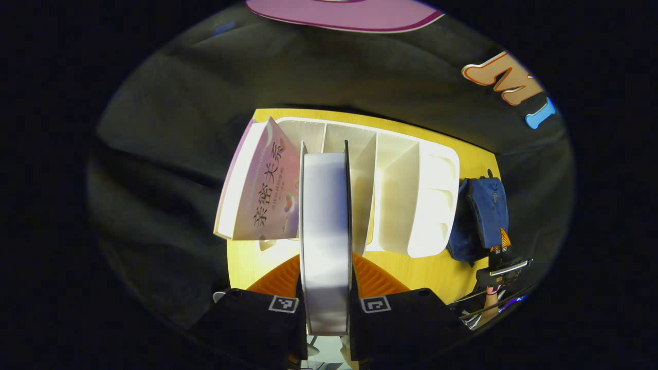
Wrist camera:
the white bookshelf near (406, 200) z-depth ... 28 cm
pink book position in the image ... (264, 192)
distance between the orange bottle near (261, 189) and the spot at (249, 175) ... no orange bottle visible
